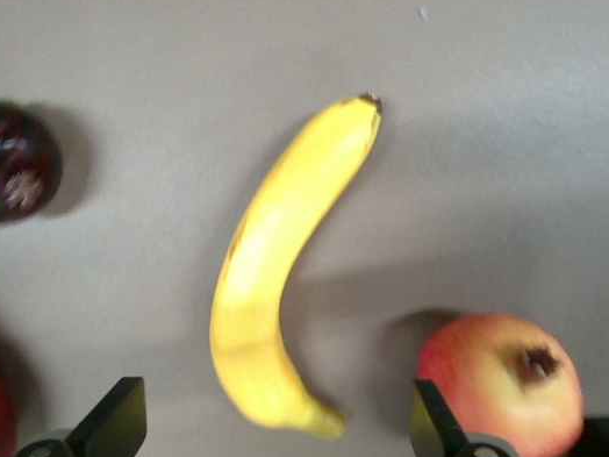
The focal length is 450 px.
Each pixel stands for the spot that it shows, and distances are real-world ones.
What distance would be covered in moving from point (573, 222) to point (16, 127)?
30.0 cm

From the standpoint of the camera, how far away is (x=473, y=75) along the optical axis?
9.83 inches

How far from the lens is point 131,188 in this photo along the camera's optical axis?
0.26 metres

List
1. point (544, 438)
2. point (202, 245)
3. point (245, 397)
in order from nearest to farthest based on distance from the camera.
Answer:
point (544, 438), point (245, 397), point (202, 245)

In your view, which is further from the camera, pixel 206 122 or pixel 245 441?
pixel 245 441

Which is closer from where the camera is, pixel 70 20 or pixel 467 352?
pixel 467 352

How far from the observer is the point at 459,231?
0.853ft

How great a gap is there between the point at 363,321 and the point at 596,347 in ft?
0.47

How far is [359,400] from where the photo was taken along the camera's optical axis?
27.2 cm

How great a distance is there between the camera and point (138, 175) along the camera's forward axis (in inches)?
10.03

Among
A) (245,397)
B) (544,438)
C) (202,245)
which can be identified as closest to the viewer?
(544,438)

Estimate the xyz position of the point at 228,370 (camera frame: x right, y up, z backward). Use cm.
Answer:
(-4.0, -7.4, -23.3)

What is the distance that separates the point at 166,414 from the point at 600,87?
1.038ft

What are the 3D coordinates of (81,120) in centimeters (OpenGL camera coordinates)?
(-12.4, 6.0, -25.1)

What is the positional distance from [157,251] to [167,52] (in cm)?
11.1

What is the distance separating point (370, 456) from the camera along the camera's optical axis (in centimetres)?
27.6

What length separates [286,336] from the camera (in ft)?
0.88

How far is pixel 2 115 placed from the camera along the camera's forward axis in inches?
8.25

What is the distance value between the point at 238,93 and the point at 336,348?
0.16 m

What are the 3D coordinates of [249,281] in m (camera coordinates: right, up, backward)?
(-0.027, -0.026, -0.222)

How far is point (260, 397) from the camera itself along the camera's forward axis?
236mm

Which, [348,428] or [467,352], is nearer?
[467,352]

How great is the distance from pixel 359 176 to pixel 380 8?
0.09 m
